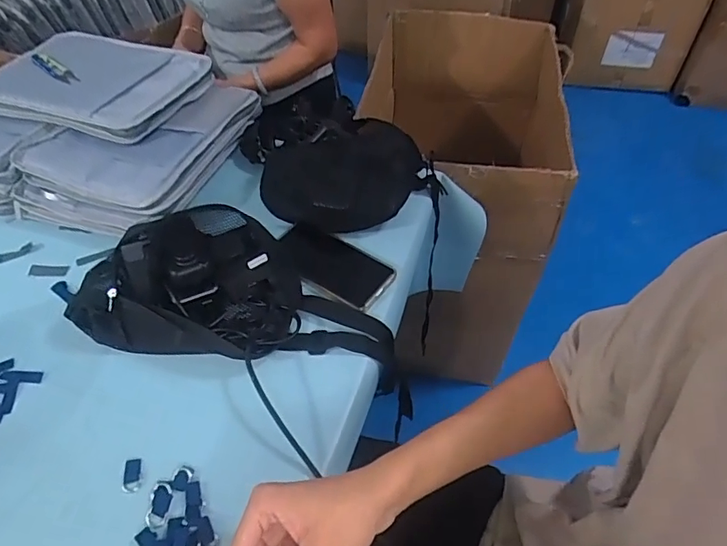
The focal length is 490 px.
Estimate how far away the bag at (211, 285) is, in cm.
56.4
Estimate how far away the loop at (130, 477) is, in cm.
47.1
